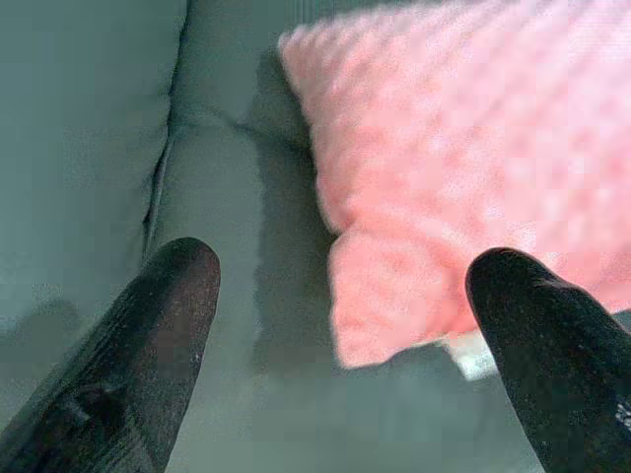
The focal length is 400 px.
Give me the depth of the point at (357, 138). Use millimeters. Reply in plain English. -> Roughly 207 millimetres.
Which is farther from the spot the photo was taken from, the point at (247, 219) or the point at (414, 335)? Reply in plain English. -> Farther: the point at (247, 219)
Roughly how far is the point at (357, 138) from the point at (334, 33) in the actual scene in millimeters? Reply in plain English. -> I get 89 millimetres.
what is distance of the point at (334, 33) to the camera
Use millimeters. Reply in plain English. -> The point at (334, 33) sits about 251 millimetres away.
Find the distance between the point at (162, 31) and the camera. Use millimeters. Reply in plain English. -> 311 millimetres, roughly.
